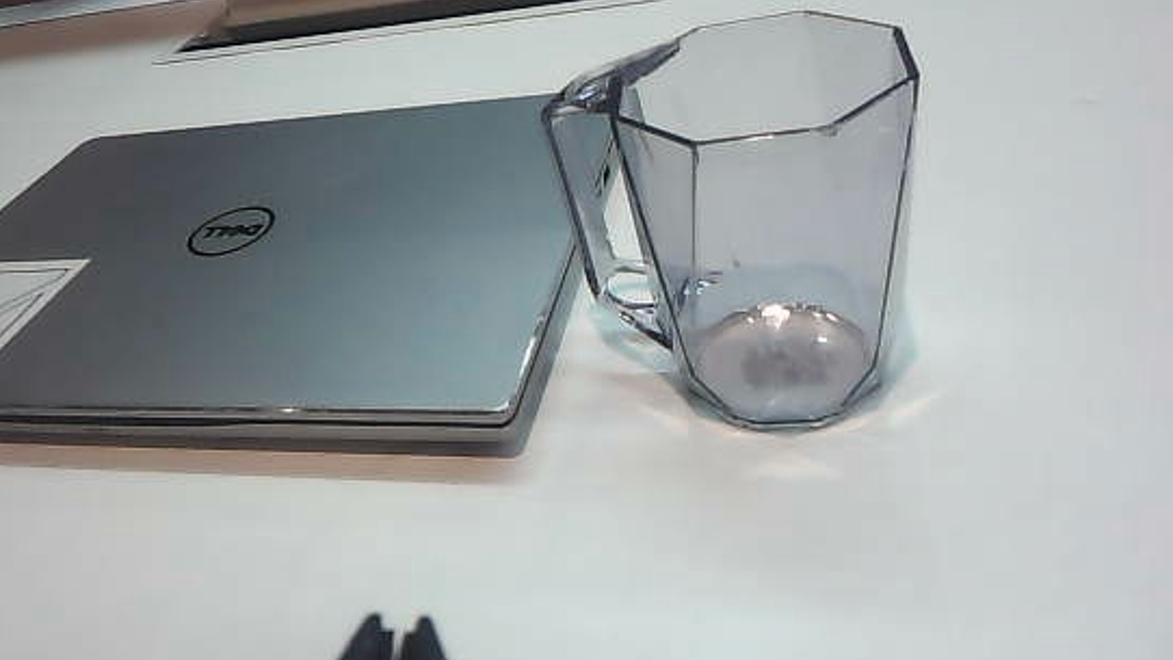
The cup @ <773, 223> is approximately 10 cm in width.
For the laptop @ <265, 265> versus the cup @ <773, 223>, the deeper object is the laptop.
